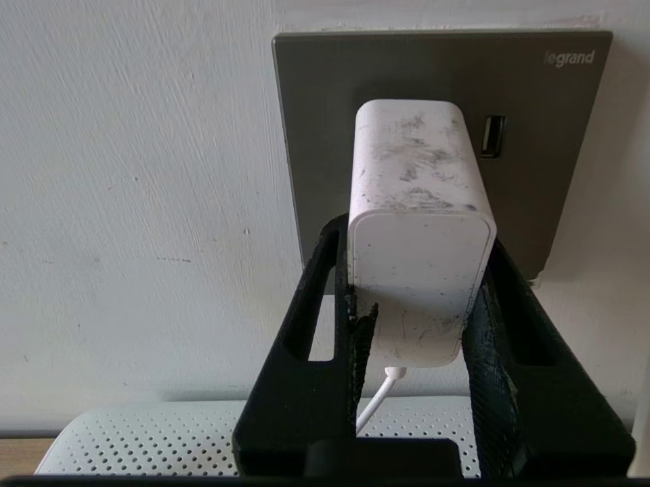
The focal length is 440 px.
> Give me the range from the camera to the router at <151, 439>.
Roughly 7.6 inches.
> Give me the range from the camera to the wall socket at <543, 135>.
Roughly 4.7 inches.
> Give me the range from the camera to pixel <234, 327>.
Roughly 7.4 inches.
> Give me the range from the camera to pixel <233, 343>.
Roughly 7.6 inches.
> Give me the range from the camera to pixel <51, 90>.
Roughly 5.4 inches.
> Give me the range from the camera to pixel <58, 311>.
Roughly 7.4 inches.
